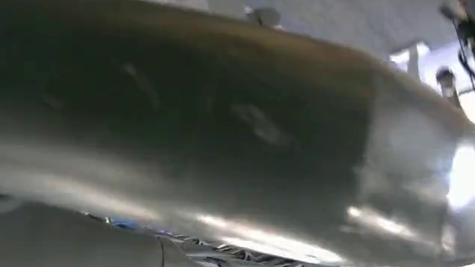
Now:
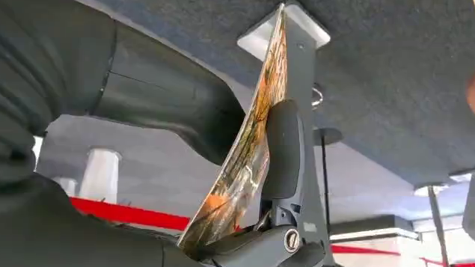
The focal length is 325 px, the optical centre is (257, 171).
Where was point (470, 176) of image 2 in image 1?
[408, 54]
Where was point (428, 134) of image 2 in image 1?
[364, 6]
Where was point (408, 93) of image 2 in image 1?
out of view
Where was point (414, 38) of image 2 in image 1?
out of view
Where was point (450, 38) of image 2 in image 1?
out of view
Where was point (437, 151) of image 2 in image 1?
[376, 27]
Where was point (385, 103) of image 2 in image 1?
out of view
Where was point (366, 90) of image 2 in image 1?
out of view
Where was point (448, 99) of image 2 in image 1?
out of view
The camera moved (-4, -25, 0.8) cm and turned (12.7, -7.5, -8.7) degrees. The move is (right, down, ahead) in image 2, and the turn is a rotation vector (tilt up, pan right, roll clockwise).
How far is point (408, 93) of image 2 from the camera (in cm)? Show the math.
In image 1: out of view, so can't triangulate
Depth ≈ 188.9 cm
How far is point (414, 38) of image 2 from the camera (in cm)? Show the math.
In image 1: out of view, so can't triangulate
Depth ≈ 146.1 cm
